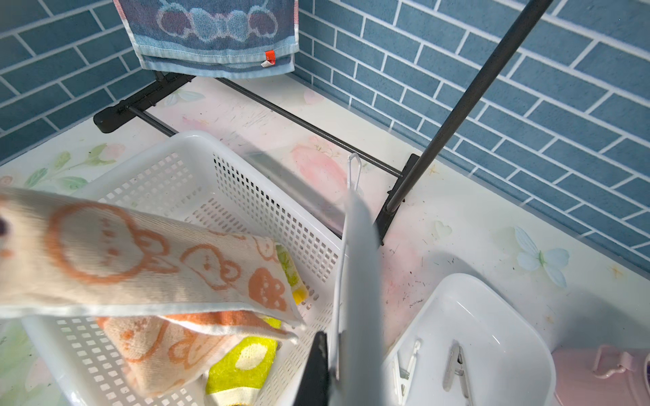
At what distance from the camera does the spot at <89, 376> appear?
21.3 cm.
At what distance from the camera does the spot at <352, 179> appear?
47.6 cm.
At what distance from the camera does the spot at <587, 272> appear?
43.5 cm.
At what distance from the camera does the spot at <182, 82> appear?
55.5 cm.
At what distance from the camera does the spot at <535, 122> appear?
40.0 cm.
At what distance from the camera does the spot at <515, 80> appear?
38.2 cm.
